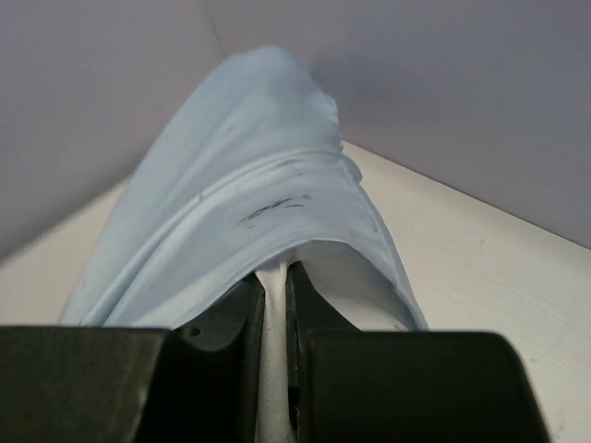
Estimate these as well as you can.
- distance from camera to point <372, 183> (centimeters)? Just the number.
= 62.7
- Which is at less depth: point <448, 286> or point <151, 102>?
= point <448, 286>
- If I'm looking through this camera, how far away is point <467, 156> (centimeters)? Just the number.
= 52.2
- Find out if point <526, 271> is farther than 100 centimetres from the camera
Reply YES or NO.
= NO
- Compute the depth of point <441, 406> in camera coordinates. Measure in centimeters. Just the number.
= 3.0
